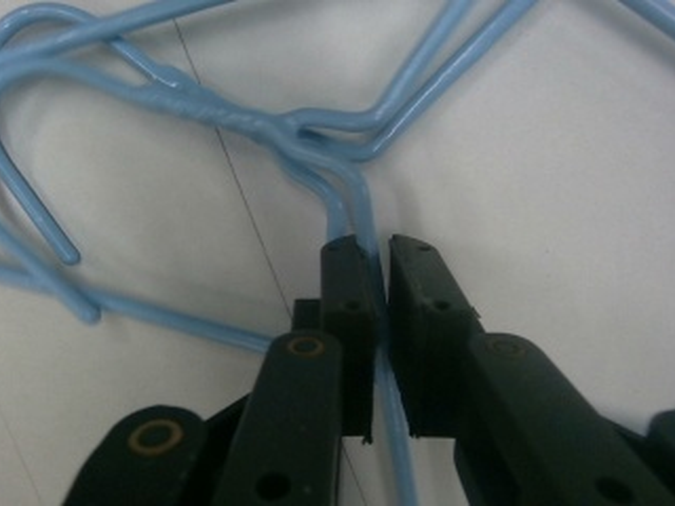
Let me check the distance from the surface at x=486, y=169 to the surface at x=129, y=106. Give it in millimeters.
90 mm
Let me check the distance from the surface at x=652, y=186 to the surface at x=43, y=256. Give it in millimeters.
155 mm
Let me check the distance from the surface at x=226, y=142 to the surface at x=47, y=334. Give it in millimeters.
75 mm
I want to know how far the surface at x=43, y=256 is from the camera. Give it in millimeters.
125 mm
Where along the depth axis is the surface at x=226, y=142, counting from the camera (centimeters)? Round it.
11 cm
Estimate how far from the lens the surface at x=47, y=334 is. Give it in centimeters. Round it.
13 cm
